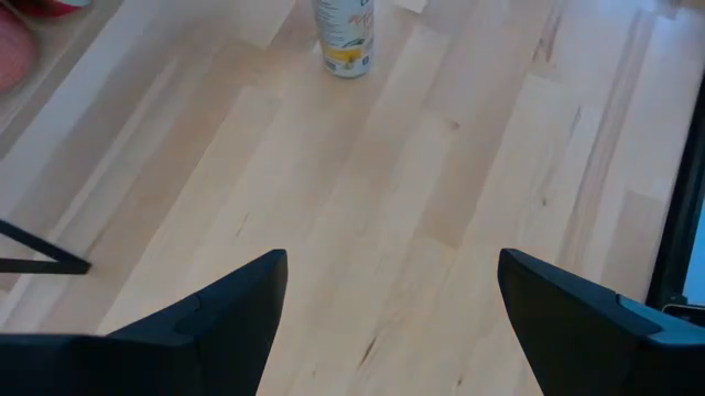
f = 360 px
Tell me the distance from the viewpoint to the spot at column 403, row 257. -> 0.352 m.
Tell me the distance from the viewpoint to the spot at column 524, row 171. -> 0.377 m.
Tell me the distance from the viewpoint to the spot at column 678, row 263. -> 0.353 m.
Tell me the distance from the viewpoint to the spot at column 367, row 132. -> 0.383 m.
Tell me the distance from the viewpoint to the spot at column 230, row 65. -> 0.399 m.
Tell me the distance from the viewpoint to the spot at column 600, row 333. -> 0.066 m.
